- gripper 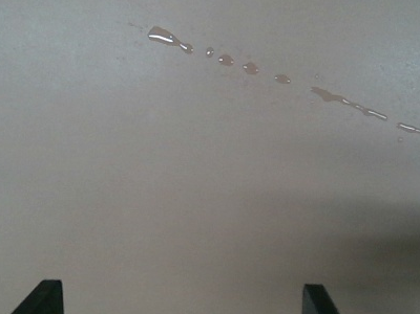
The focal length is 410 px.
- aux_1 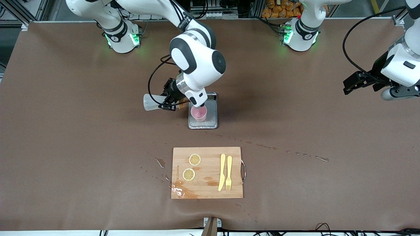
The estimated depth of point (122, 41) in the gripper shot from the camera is 57 centimeters.
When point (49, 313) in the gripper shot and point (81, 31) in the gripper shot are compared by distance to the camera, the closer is point (49, 313) in the gripper shot.
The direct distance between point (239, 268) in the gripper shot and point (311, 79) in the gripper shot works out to 30 centimeters.
